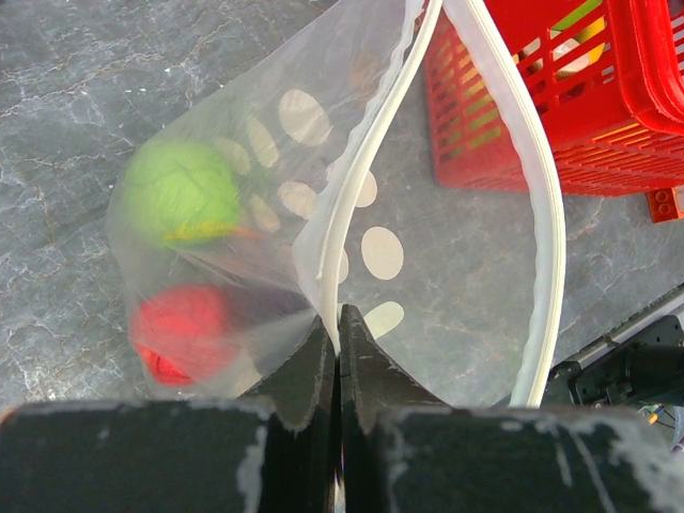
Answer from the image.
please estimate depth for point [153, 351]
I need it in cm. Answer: It's roughly 31.1 centimeters from the lens.
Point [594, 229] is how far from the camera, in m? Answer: Close to 0.534 meters.
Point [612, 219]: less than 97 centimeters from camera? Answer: Yes.
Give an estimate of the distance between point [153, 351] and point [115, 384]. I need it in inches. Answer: Roughly 1.5 inches.
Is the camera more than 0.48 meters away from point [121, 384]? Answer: No.
